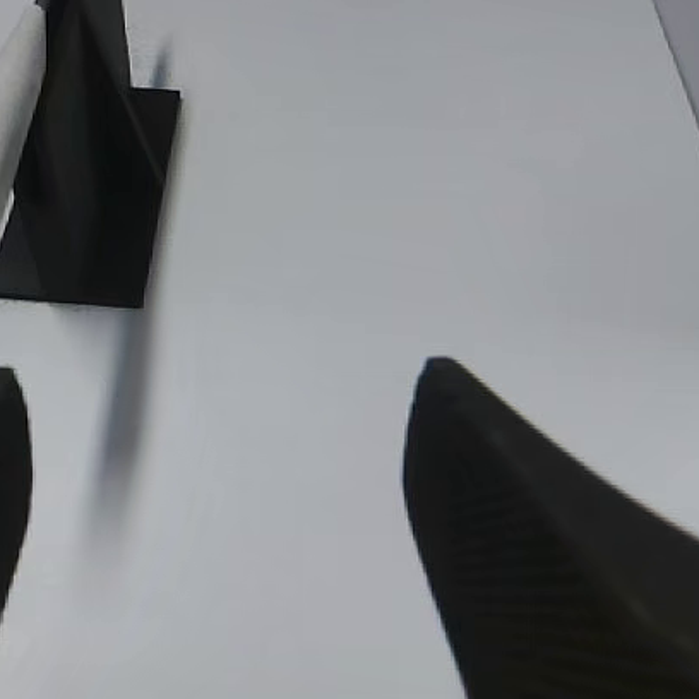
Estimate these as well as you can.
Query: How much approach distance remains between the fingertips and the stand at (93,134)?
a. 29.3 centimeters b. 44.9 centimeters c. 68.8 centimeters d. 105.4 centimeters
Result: a
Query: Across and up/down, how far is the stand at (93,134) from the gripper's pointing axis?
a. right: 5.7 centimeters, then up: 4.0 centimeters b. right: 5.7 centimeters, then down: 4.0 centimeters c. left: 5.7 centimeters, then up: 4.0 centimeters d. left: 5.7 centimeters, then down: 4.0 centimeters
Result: d
